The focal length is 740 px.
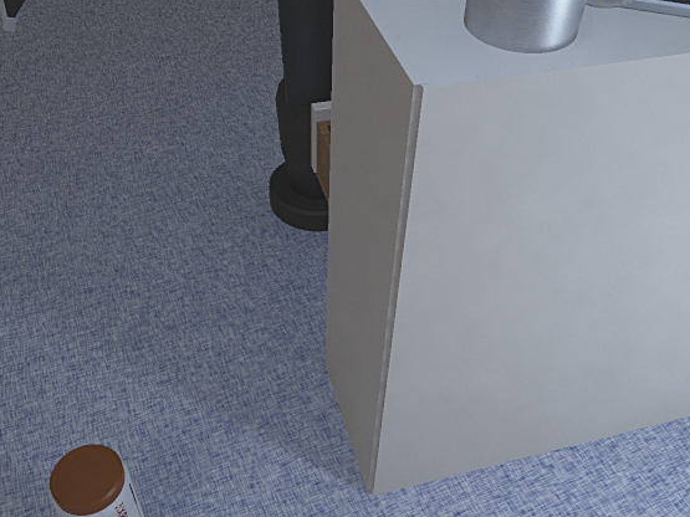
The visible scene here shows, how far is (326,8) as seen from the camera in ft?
2.541

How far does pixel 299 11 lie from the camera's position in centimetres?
77.6

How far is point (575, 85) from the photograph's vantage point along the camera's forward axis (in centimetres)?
41.8

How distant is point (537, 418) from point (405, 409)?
0.152 meters

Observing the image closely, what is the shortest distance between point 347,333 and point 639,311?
0.814ft

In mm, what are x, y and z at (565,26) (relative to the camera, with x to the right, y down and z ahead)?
(123, -129, 413)

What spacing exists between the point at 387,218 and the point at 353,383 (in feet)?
0.807

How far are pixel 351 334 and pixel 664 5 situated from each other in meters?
0.356

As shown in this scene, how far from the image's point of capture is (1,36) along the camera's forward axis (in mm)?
1291

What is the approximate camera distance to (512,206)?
476mm

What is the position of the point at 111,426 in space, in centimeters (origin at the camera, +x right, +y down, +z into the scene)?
(-23.8, 17.1, 75.3)

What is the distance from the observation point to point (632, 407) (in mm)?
731

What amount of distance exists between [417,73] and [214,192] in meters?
0.654

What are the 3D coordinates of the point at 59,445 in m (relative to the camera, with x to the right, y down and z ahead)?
(-0.284, 0.186, 0.736)

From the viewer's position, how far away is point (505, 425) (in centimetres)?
68.4

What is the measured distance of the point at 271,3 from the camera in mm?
1410

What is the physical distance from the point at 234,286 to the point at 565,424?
0.408 meters

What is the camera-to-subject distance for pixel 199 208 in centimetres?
99.1
